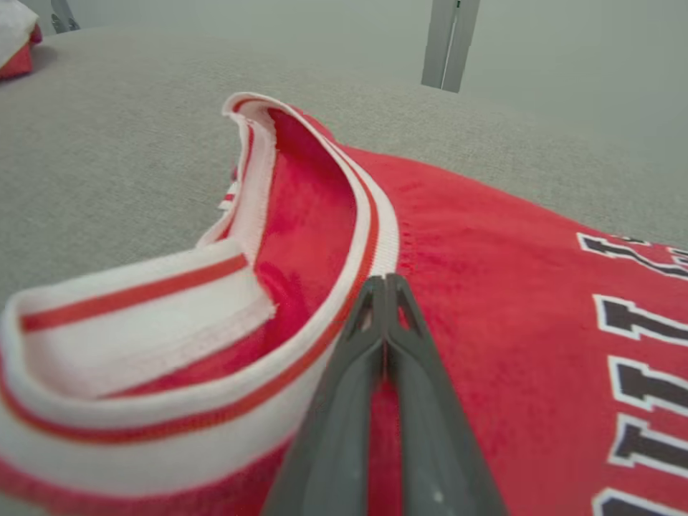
The distance from the camera to pixel x=510, y=167 is 223 millimeters.
Relative to the camera, pixel x=59, y=56 sits at a depth of 348 millimeters.
The scene depth at pixel x=510, y=130 is 266 millimeters.
The camera's distance to pixel x=369, y=66 comes out to 662 millimeters.
